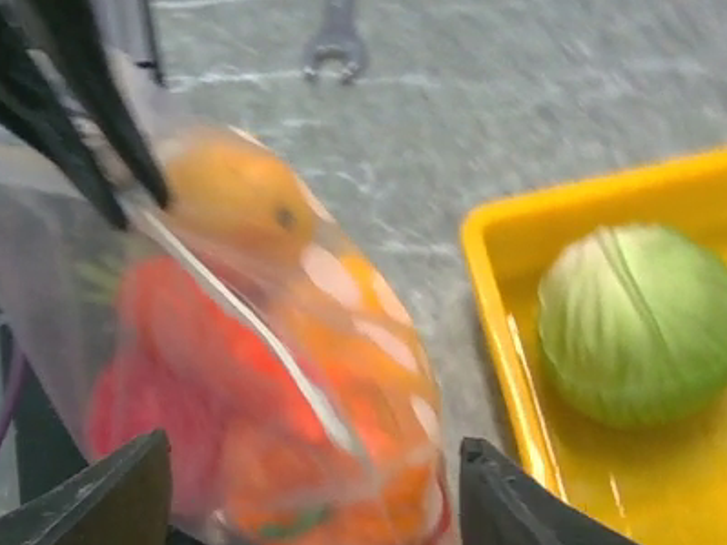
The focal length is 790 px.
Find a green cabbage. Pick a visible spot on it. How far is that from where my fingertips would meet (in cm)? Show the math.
Where the fingertips would meet: pixel (309, 453), depth ≈ 14.9 cm
Green cabbage: pixel (645, 301), depth ≈ 35.0 cm
Forward = object depth - fingertip depth = 35.0 - 14.9 = 20.1 cm
Right of the fingertips ≈ 14.1 cm
Down from the fingertips ≈ -4.2 cm
Total distance = sqrt(forward^2 + right^2 + down^2) = sqrt(20.1^2 + 14.1^2 + (-4.2)^2) = 24.9 cm
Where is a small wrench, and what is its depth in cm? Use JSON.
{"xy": [334, 46], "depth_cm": 56.0}
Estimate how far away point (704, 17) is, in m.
0.516
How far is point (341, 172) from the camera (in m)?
0.518
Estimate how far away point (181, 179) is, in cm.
24.6
